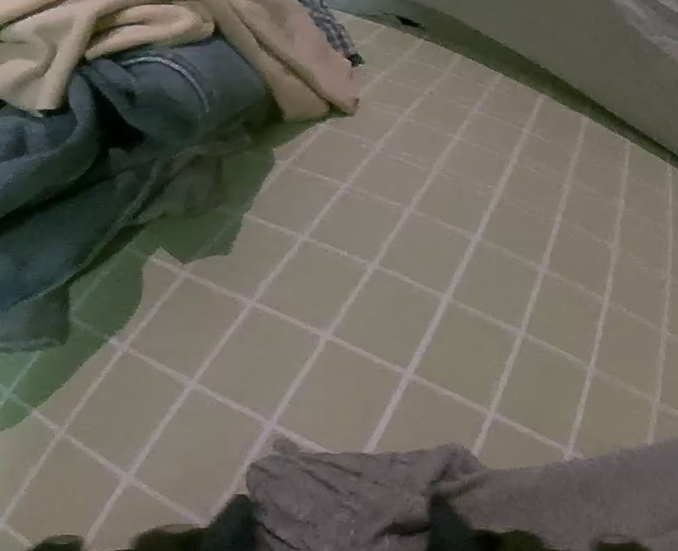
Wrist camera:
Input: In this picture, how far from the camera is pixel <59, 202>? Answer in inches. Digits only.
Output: 7.5
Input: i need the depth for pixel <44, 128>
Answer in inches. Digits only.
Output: 7.5
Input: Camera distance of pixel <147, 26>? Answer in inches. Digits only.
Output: 7.9
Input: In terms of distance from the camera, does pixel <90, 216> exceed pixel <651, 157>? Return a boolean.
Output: False
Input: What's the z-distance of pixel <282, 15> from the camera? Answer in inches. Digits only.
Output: 12.1
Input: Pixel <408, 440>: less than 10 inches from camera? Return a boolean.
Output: True
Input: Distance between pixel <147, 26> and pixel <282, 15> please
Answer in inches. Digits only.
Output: 5.2
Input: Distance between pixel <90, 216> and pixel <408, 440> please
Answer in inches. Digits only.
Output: 6.5
